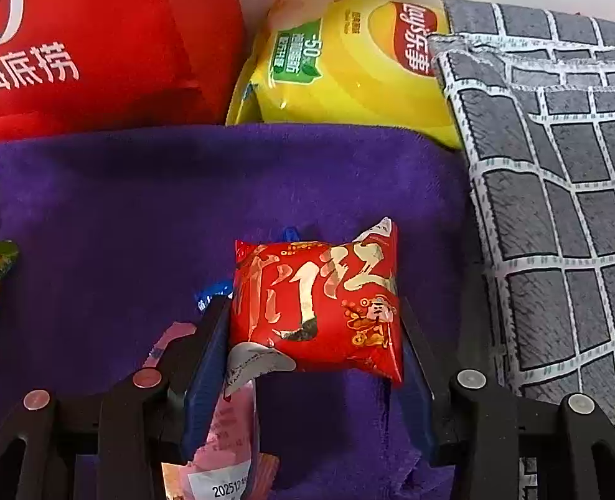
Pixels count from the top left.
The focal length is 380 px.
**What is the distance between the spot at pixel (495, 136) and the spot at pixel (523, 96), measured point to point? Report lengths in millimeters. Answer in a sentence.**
The estimated distance from the spot at pixel (523, 96) to the spot at pixel (495, 136) is 60 millimeters.

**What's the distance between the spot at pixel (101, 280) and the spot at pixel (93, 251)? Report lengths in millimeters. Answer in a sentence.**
The distance of the spot at pixel (101, 280) from the spot at pixel (93, 251) is about 20 millimeters.

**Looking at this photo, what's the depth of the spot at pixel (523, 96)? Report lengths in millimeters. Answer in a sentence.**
The spot at pixel (523, 96) sits 177 millimeters from the camera.

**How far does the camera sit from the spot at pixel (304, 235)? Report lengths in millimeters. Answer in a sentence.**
The distance between the camera and the spot at pixel (304, 235) comes out to 192 millimeters.

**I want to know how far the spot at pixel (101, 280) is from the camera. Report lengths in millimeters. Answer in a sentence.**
Measured from the camera, the spot at pixel (101, 280) is 196 millimeters away.

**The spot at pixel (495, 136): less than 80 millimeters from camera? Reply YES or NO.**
NO

